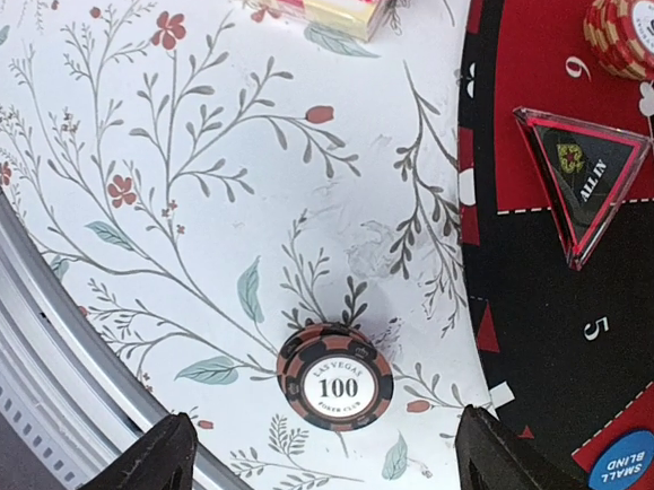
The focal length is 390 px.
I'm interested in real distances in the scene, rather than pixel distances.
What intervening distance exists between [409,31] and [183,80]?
0.10 m

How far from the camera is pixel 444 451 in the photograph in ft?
0.53

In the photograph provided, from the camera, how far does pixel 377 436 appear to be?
0.540 ft

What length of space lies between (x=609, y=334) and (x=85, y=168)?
10.32 inches

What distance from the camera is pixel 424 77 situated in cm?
13.9

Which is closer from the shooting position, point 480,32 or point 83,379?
point 480,32

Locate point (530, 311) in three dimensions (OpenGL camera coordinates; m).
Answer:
(0.086, -0.028, -0.147)

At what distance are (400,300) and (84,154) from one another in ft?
0.53

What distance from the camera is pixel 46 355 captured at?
0.18 metres

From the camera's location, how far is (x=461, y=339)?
0.15 meters

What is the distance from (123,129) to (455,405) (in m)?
0.20

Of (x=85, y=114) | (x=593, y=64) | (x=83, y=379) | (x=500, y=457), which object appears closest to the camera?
(x=500, y=457)

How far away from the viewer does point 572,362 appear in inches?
5.83

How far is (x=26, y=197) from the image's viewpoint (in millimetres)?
165

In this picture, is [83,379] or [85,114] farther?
[83,379]

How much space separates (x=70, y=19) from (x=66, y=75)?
3.3cm

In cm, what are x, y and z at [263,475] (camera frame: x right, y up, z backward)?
(-3.2, -12.1, -17.5)

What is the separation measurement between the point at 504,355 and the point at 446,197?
0.239ft

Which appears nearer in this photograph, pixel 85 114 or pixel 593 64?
pixel 593 64

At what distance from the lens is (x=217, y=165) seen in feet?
0.50

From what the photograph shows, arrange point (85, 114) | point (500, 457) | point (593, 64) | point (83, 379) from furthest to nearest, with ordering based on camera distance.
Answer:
point (83, 379)
point (85, 114)
point (593, 64)
point (500, 457)

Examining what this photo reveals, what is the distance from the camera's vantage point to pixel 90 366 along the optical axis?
0.17 meters

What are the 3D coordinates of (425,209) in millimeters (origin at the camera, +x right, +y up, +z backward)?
(38, 14, -147)
